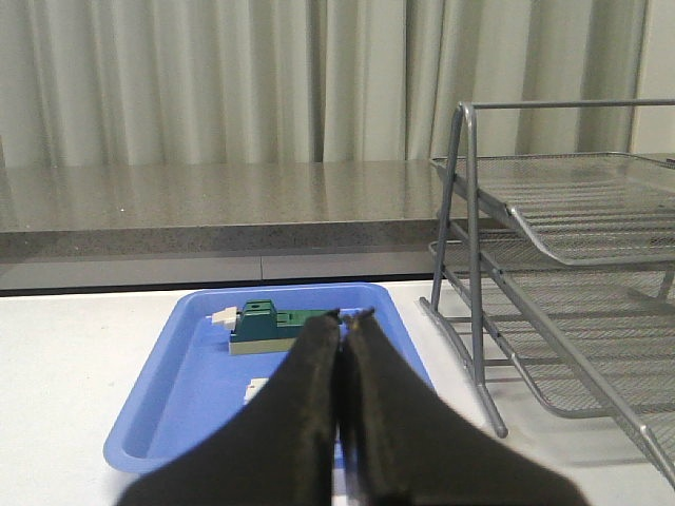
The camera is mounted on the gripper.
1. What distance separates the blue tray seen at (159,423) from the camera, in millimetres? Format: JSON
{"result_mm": 447}
